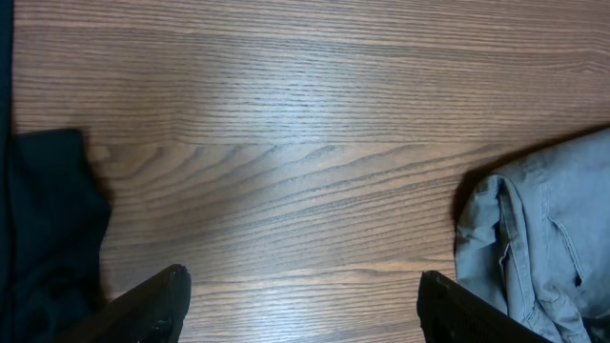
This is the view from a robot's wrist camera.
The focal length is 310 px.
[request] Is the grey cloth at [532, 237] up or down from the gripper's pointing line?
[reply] down
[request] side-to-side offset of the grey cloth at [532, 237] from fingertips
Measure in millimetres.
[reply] right 219
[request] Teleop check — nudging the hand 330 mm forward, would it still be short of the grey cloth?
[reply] No
